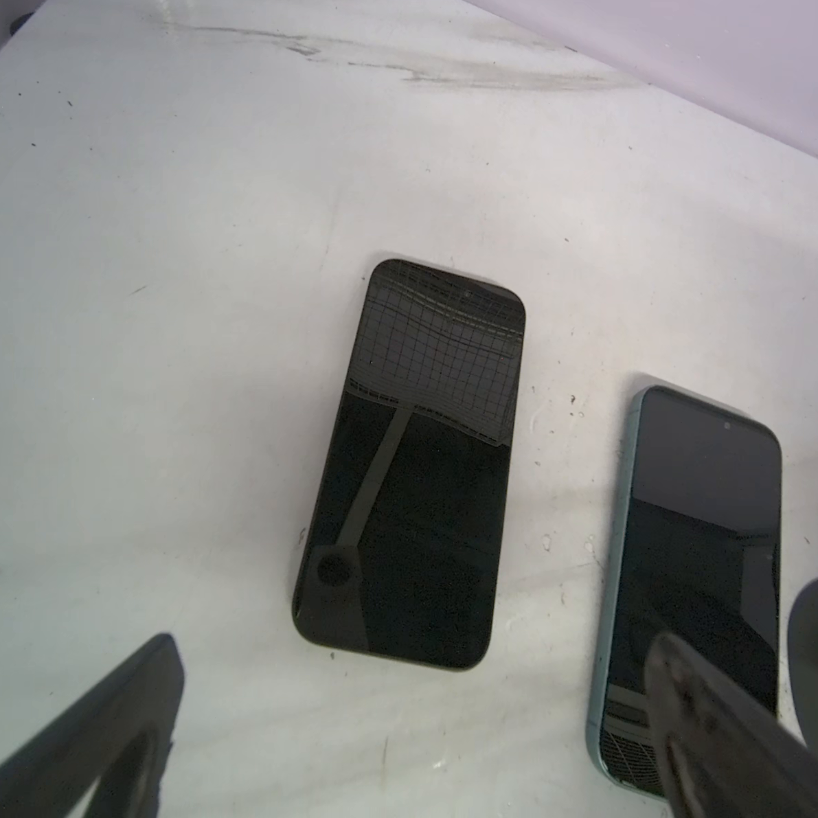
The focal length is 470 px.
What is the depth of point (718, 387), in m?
0.232
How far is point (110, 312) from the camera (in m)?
0.186
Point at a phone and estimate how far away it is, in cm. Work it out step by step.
Location: (405, 533)
Edge pixels: (384, 656), (452, 274)
Size in pixels = √((452 − 384)² + (656 − 274)²) = 388 px
True size ≈ 14.9 cm
Depth = focal length × true size / size in pixels = 470 × 14.9 / 388 = 18.0 cm
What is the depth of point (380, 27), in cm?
26.5
